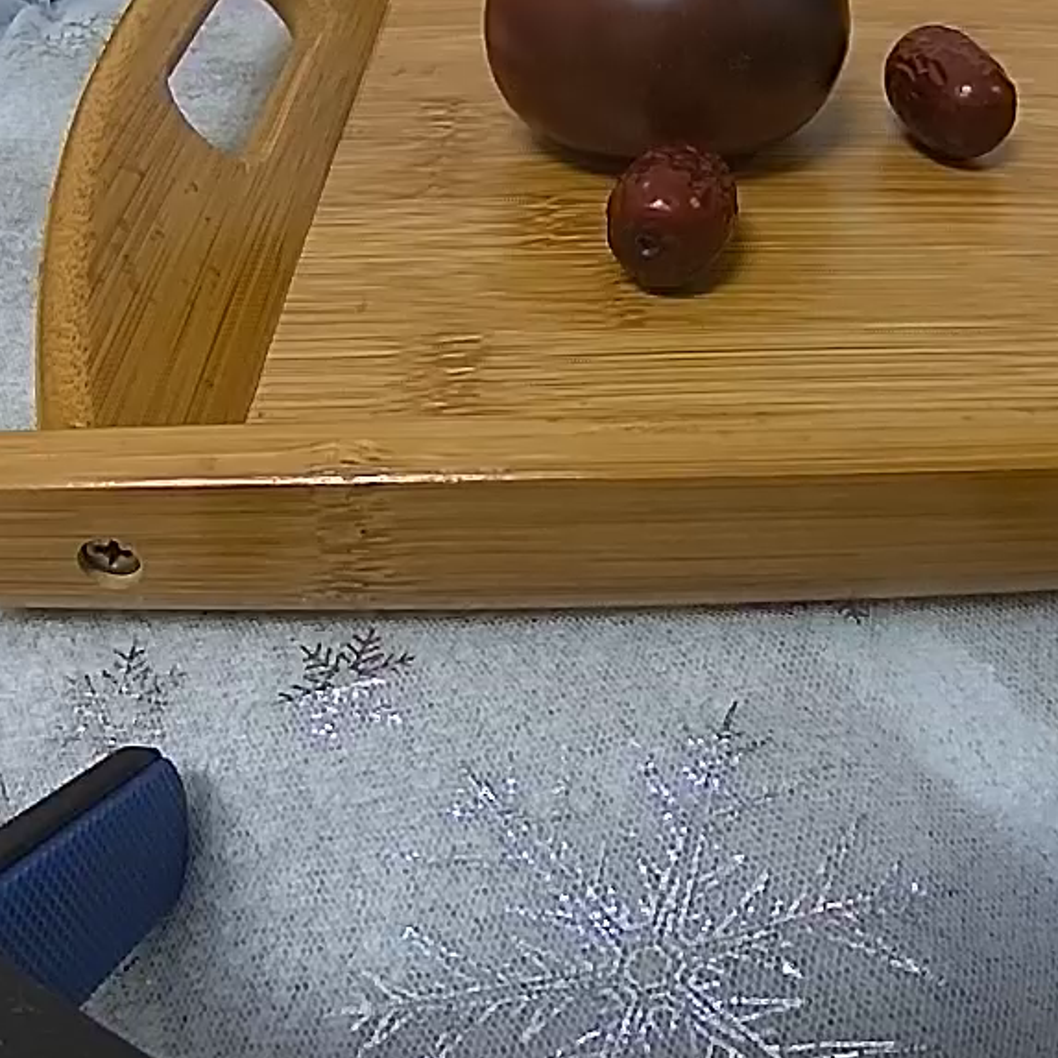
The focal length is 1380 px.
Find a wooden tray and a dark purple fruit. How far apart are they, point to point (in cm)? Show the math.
Wooden tray: pixel (357, 360), depth ≈ 20.3 cm
Dark purple fruit: pixel (674, 202), depth ≈ 20.7 cm
Gap in the image plane ≈ 5.3 cm
Depth gap = 20.7 − 20.3 = 0.4 cm
Total distance = √(gap in the image plane² + depth gap²) = √(5.3² + 0.4²) = 5.3 cm
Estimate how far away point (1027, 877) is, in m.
0.15
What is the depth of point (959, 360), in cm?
20.3
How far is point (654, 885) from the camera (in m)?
0.15
